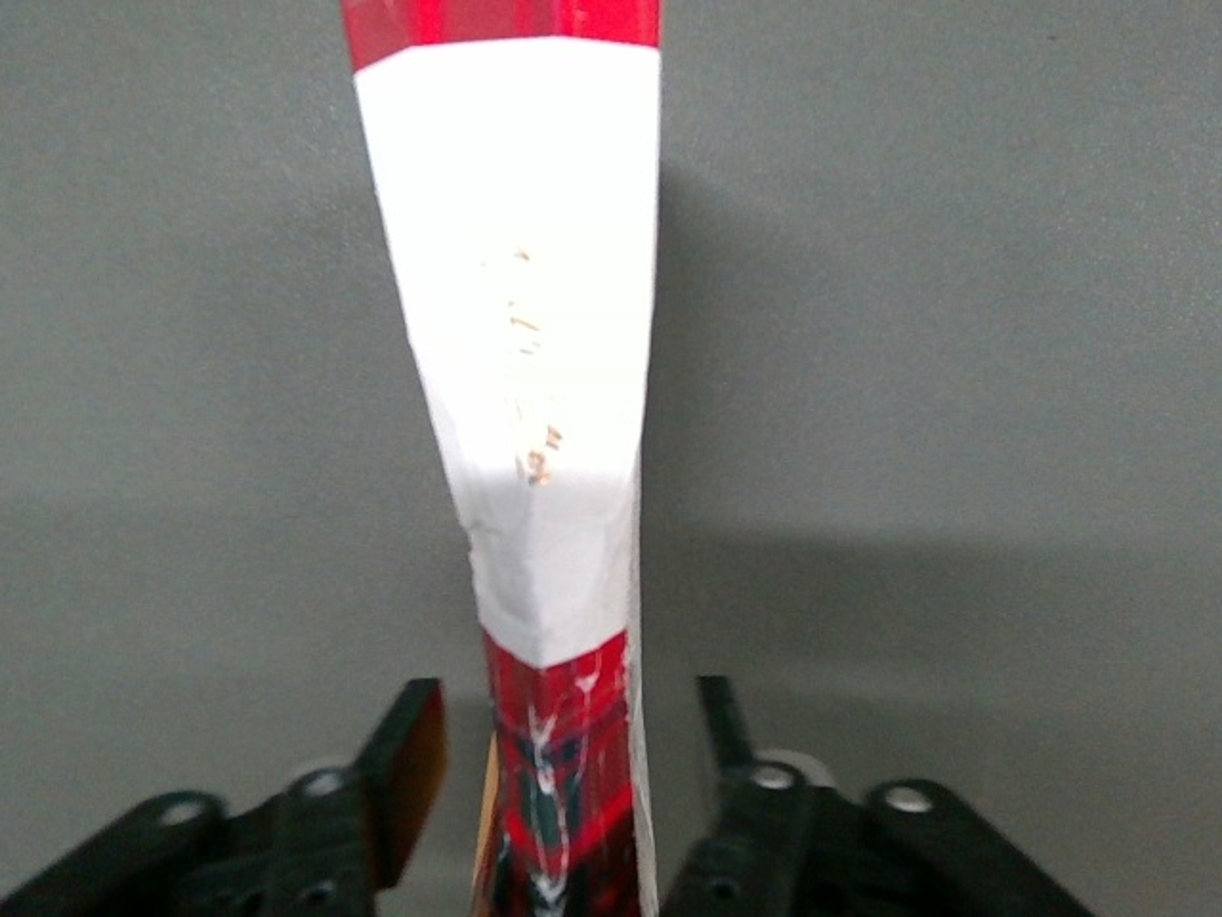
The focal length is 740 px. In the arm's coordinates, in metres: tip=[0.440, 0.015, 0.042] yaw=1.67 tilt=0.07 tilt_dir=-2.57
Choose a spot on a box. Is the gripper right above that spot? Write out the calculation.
Box: at (516, 383)
Where the gripper would land: (561, 705)
Offset right in the picture ≈ 0.004 m
Offset up in the picture ≈ 0.070 m
Picture right, in the arm's axes = (cos(yaw), sin(yaw)) = (cos(1.67), sin(1.67)) = (-0.099, 0.995)
Picture up, in the arm's axes = (-sin(yaw), cos(yaw)) = (-0.995, -0.099)
Move = offset right * picture right + offset up * picture up = 0.004 * (-0.099, 0.995) + 0.070 * (-0.995, -0.099) = (-0.070, -0.003) m
Target = tip + move = (0.440, 0.015) + (-0.070, -0.003) = (0.370, 0.012) m
Length of the move = sqrt((-0.070)^2 + (-0.003)^2) = 0.070 m
Lined up (within 0.02 m)? 0.070 >= 0.02, so no
